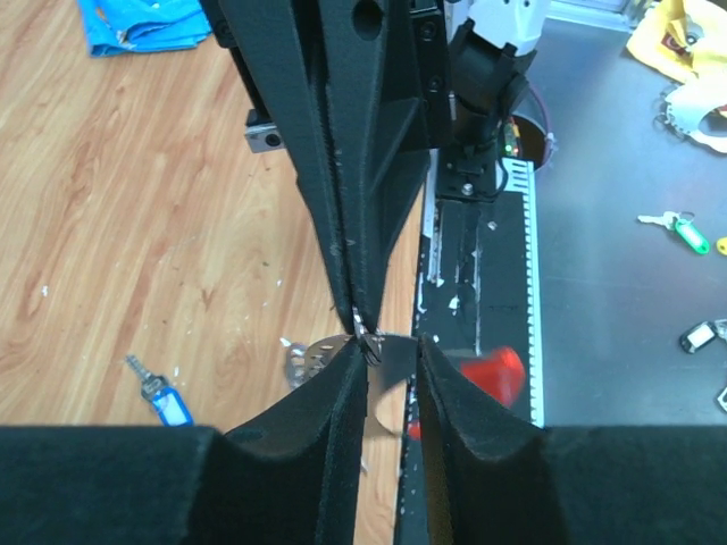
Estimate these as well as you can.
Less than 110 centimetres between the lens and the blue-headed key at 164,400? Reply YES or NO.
YES
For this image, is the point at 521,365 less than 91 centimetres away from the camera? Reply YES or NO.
YES
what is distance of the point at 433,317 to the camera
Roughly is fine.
about 49 centimetres
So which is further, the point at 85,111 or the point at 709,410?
the point at 85,111
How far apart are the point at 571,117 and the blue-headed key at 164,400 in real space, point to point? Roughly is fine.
about 58 centimetres
